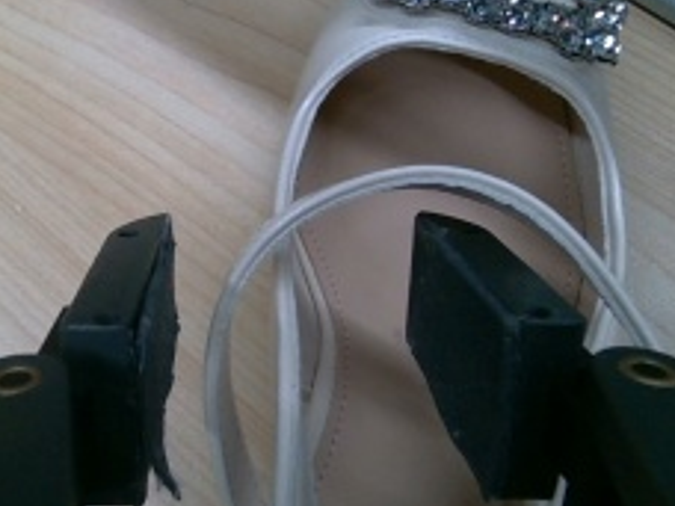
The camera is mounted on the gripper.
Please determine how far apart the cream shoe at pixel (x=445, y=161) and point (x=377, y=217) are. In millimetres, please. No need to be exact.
24 millimeters
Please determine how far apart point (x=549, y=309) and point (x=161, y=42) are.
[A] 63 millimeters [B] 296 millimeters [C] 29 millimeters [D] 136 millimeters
D
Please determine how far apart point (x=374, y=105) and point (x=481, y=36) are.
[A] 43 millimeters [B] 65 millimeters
A
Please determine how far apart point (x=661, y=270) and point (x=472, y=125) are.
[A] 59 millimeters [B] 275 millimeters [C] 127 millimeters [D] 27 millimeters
A
